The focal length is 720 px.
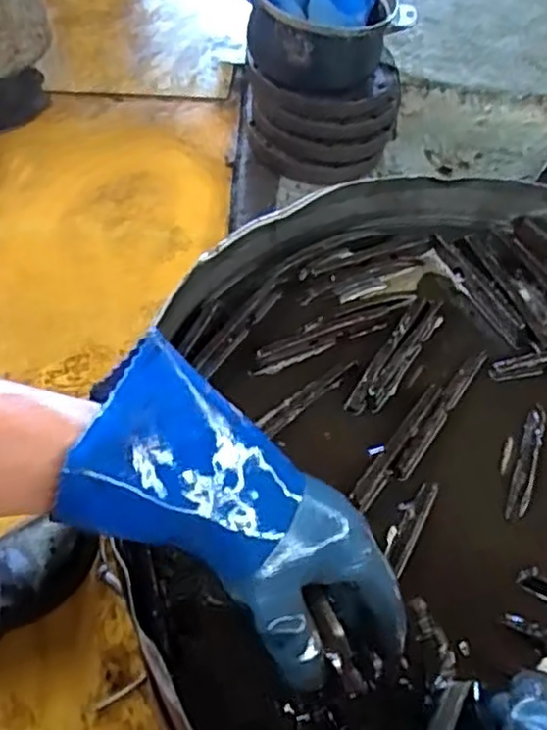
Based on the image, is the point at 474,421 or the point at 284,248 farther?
the point at 284,248

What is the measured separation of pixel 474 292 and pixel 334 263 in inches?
5.25

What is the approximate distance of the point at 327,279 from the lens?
667 mm

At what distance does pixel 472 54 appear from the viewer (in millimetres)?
1552

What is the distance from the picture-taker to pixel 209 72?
1506mm

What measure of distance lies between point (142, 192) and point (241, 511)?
1000 millimetres

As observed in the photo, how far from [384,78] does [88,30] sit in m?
0.75

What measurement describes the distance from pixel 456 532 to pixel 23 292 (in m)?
0.86

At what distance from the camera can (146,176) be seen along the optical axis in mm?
1301

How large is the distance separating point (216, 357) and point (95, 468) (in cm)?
26.2

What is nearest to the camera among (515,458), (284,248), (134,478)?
(134,478)

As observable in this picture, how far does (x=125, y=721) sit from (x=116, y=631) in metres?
0.10

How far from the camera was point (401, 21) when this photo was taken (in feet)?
3.71

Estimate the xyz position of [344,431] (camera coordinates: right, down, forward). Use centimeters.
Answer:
(5.7, 5.3, 57.8)

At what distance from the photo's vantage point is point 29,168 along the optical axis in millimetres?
1321

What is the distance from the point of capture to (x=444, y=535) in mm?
543

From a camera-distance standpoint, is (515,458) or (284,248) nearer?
(515,458)

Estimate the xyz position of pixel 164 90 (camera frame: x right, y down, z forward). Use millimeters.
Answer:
(-226, -567, 1473)

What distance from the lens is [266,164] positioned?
1.28m

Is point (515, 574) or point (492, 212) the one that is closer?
point (515, 574)

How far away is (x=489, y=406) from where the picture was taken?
1.966 feet

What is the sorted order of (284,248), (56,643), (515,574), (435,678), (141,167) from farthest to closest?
(141,167)
(56,643)
(284,248)
(515,574)
(435,678)

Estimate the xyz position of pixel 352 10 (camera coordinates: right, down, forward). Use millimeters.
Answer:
(132, -592, 1182)
